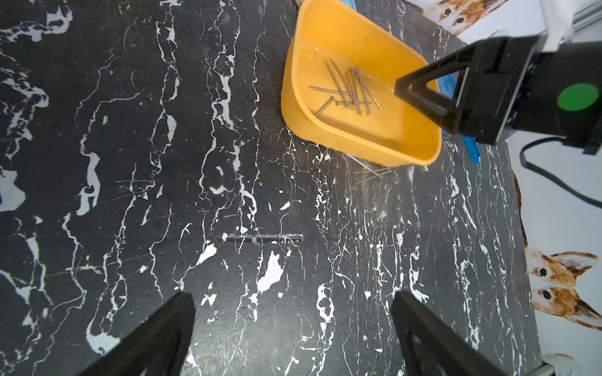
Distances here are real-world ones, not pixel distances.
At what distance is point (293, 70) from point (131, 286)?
24.5cm

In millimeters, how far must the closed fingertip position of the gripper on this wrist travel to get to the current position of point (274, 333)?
173

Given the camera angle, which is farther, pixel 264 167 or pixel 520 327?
pixel 520 327

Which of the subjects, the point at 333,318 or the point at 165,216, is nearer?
the point at 165,216

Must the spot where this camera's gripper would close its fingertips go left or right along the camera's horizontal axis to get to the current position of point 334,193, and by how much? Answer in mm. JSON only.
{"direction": "right", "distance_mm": 55}

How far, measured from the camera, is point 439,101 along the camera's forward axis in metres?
0.210

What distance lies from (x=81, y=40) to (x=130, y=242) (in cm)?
18.4

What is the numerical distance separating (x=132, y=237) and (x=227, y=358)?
143 mm

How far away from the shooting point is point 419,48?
17.00 inches

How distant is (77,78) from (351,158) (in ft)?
1.026

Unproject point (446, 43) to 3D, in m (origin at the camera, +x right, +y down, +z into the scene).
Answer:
(0.349, -0.300, 0.481)

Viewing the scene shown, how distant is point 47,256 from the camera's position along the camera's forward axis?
167mm

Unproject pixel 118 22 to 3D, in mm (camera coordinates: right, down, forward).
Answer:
(-178, -153, 212)

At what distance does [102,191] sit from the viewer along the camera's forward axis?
0.187 m

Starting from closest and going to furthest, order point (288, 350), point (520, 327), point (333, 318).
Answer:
point (288, 350) < point (333, 318) < point (520, 327)

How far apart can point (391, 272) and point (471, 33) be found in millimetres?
598

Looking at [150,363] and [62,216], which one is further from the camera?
[62,216]

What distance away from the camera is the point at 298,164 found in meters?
0.274

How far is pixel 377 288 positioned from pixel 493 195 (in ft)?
1.269

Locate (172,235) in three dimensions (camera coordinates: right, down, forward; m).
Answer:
(-0.118, 0.047, 0.205)

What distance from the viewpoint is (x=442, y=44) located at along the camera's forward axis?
47.4 cm

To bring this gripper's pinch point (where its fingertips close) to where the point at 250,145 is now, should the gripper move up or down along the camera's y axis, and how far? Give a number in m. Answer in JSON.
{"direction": "up", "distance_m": 0.092}

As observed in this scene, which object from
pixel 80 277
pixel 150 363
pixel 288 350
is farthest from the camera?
pixel 288 350

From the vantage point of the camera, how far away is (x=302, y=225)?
26.3cm

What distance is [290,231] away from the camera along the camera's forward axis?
0.256 m

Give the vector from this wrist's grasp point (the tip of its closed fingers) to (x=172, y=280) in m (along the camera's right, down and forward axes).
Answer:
(-0.115, 0.036, 0.104)

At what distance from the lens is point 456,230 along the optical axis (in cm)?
39.4
